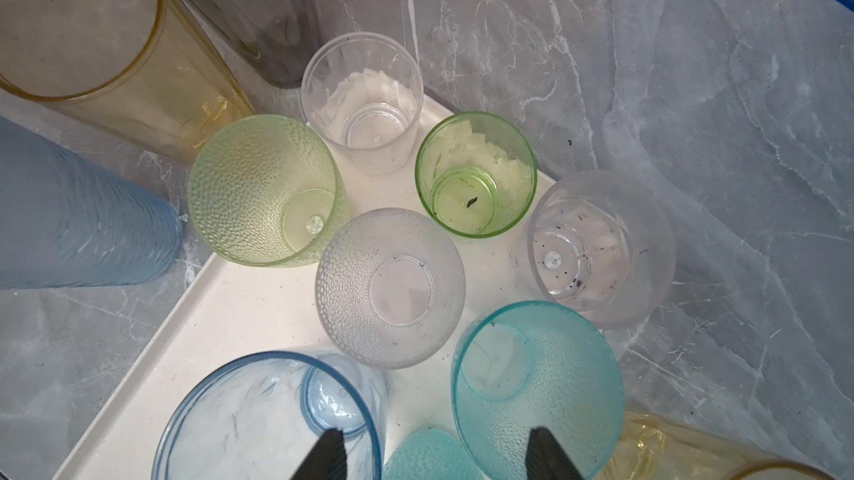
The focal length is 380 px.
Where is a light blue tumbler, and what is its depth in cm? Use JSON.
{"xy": [536, 372], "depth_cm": 17.6}
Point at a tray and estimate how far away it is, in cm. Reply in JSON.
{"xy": [243, 311], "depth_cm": 28.2}
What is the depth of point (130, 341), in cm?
27.8
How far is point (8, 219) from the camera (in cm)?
16.2
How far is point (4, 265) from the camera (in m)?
0.17
